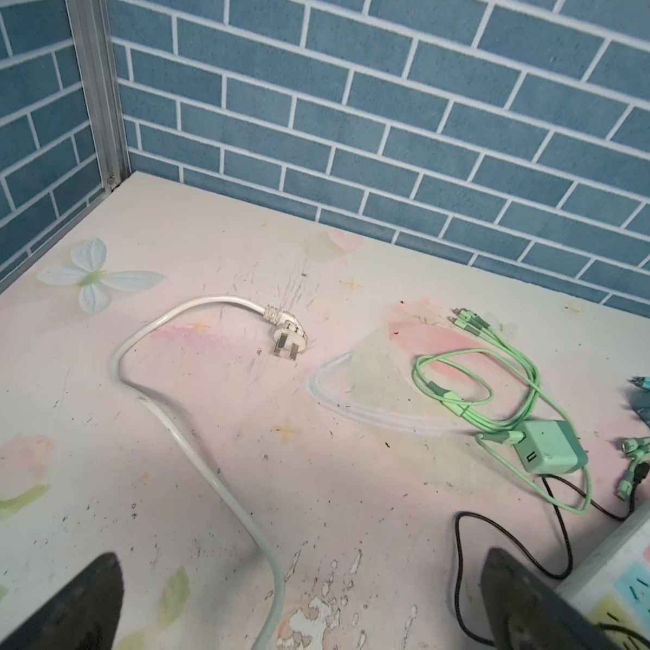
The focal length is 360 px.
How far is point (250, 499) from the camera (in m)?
0.270
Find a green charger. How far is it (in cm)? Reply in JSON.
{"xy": [549, 450], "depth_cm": 31.7}
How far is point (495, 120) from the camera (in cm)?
44.3
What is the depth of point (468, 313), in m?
0.454
